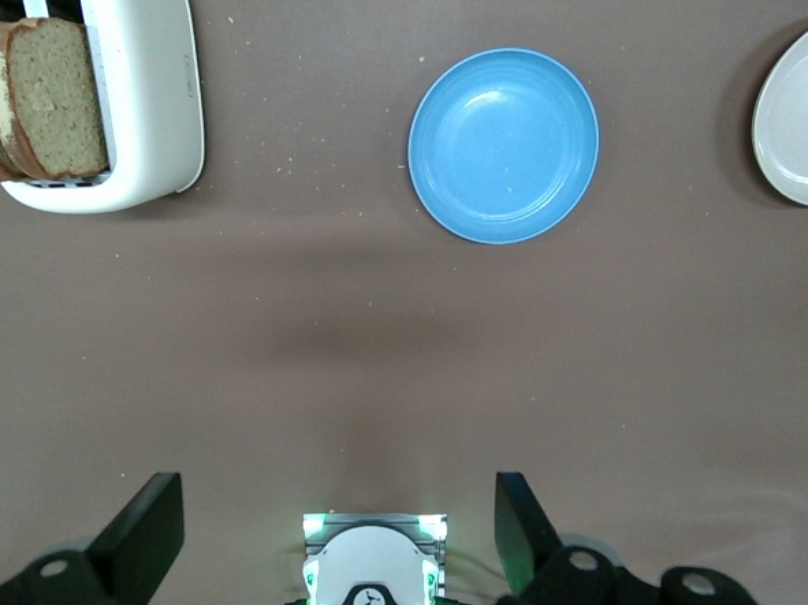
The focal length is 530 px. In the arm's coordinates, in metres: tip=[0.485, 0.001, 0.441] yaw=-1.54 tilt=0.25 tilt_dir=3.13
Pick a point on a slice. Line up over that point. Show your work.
Slice: at (40, 86)
Where the gripper would land: (368, 204)
Offset right in the image ≈ -0.216 m
Offset up in the image ≈ 0.126 m
Image right, in the arm's axes = (cos(yaw), sin(yaw)) = (cos(-1.54), sin(-1.54)) = (0.031, -1.000)
Image up, in the arm's axes = (-sin(yaw), cos(yaw)) = (1.000, 0.031)
Move = offset right · image right + offset up · image up = -0.216 · (0.031, -1.000) + 0.126 · (1.000, 0.031) = (0.119, 0.220) m
New position = tip + move = (0.485, 0.001) + (0.119, 0.220) = (0.604, 0.221) m
Distance to move = √(0.119² + 0.220²) = 0.250 m
Lined up already (within 0.02 m)? 0.250 ≥ 0.02, so no
